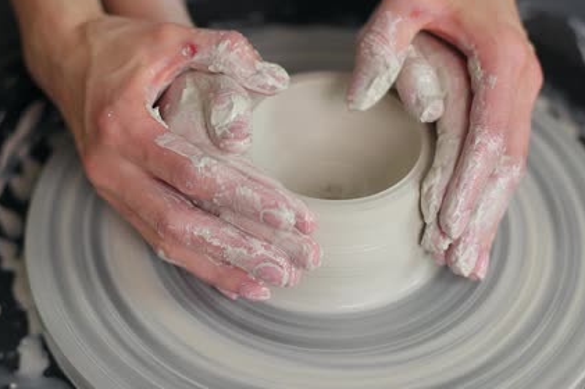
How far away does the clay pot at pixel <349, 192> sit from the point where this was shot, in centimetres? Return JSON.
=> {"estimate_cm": 80.9}
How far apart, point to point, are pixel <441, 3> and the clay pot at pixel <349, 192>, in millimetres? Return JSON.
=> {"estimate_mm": 136}
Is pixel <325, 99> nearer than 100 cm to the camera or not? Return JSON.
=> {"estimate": true}
